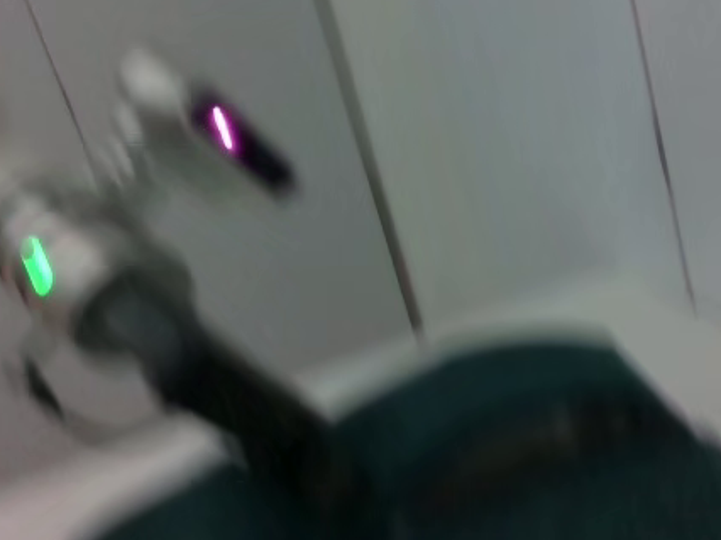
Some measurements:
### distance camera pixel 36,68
55.1 inches

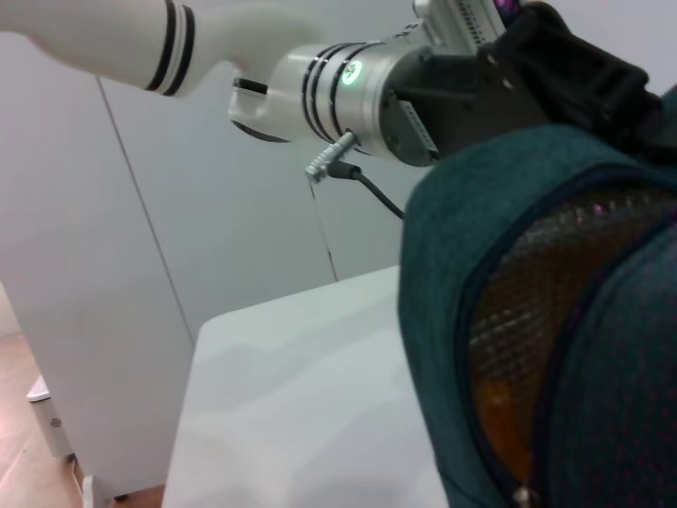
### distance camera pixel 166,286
59.0 inches

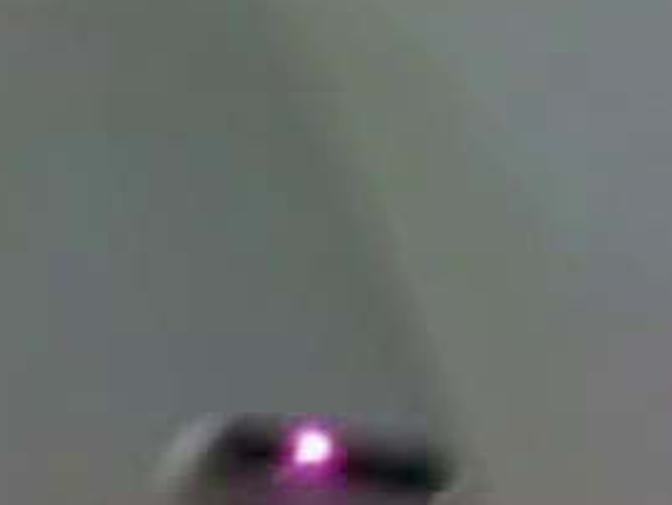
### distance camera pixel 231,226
60.3 inches

